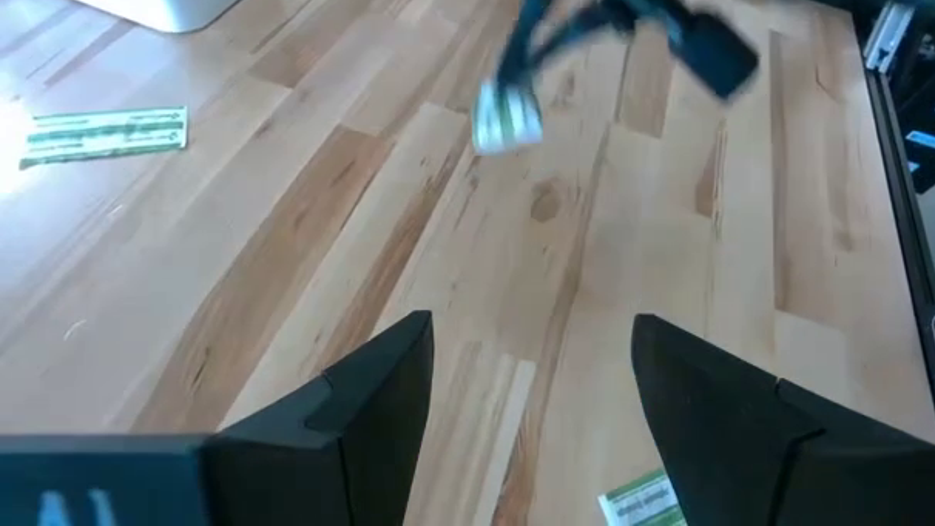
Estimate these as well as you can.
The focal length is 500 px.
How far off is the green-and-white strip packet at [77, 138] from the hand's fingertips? 34.3 cm
